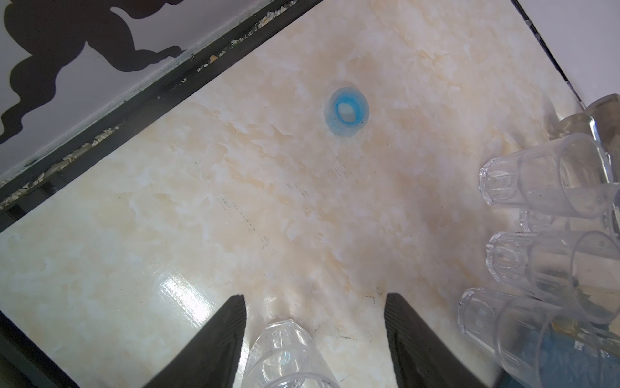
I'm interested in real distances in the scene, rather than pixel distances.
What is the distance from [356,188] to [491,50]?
0.30 m

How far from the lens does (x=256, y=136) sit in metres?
0.23

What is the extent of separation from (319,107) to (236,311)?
216mm

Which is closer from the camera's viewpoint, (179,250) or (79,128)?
(179,250)

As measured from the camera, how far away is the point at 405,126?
279mm

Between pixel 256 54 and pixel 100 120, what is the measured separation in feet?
0.60

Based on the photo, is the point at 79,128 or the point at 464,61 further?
the point at 464,61

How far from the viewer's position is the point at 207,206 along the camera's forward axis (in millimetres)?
216

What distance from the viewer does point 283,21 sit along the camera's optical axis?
26.5 centimetres

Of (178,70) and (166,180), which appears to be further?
(178,70)

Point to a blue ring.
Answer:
(347, 112)

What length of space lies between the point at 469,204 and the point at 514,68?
0.733 feet

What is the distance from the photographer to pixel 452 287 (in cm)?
27.5

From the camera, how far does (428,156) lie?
0.28m

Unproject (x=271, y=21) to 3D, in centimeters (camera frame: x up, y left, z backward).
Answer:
(19.8, 5.5, -28.2)

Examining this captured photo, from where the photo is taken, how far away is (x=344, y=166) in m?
0.26

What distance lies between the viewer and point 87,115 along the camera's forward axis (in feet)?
0.76

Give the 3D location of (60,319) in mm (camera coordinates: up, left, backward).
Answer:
(-106, 213, -182)
